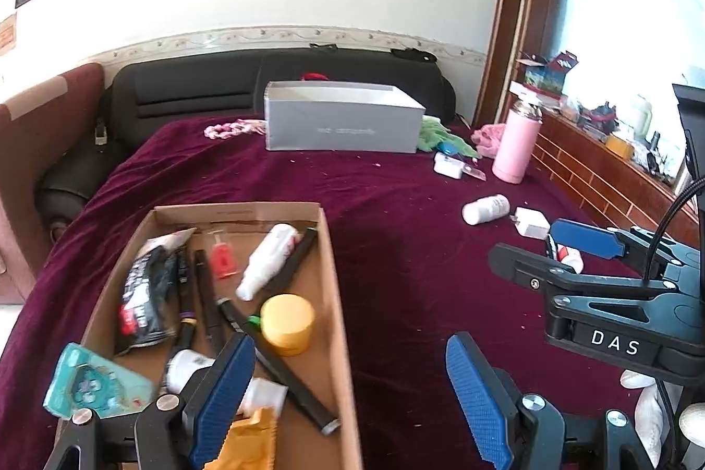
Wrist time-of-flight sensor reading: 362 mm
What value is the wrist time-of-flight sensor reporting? The wrist time-of-flight sensor is reporting 362 mm.
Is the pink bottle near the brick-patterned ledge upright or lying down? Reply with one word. Upright
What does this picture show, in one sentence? It shows robot gripper parts over a surface covered in dark purple cloth, with a cardboard tray of assorted small items and a grey box further back.
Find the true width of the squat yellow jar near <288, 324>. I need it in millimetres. ~41 mm
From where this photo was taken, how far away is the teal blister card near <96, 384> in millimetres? ~149 mm
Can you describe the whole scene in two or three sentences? A surface draped in a dark purple cloth holds a cardboard tray filled with small bottles, packets, dark stick-like items and a yellow-lidded container. Further back are a grey box, a pink bottle and a few white containers, with a black sofa behind them. Black and blue gripper parts reach in from the bottom and right, and a cluttered brick-patterned ledge runs along the right side.
